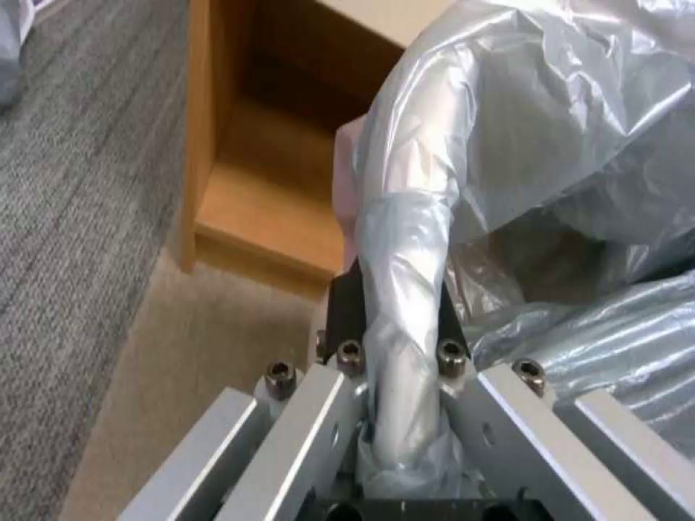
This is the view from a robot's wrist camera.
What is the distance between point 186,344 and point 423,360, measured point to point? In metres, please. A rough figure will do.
0.35
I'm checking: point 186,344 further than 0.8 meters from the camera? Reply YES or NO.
NO
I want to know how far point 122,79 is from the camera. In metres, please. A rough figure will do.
0.52
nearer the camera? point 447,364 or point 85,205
point 447,364
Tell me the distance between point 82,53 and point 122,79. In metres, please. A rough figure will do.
0.06
